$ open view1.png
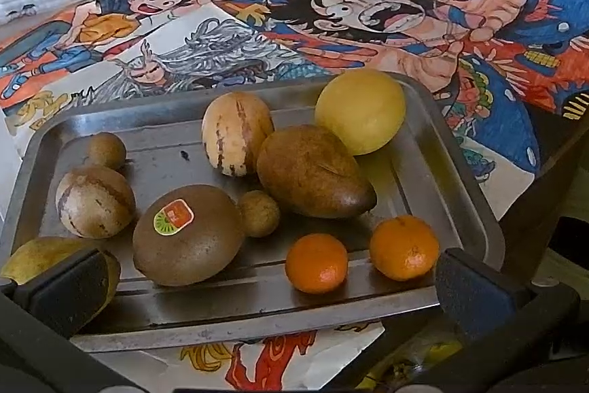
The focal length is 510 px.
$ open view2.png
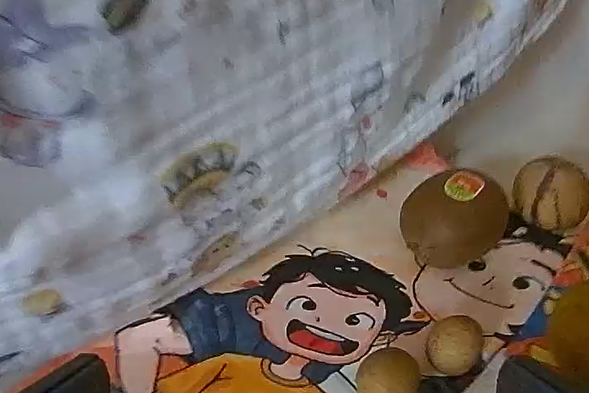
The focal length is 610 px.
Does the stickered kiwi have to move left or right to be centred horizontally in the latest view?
left
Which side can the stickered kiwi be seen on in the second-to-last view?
left
